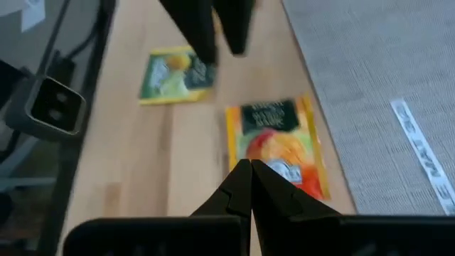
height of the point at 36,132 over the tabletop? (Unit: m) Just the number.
0.035
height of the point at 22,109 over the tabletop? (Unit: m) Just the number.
0.053
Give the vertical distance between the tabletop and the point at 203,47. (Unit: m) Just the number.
0.064
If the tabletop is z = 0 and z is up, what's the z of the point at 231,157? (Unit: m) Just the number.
0.000
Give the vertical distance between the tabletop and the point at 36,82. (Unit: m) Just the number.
0.053
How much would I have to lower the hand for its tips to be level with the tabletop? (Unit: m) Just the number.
0.057
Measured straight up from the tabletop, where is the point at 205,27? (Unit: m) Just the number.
0.075
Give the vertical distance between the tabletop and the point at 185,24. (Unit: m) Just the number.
0.076
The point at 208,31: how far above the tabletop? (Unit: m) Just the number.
0.072
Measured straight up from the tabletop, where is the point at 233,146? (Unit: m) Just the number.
0.000
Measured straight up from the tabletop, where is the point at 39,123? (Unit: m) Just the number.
0.041
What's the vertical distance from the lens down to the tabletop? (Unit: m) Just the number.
0.163
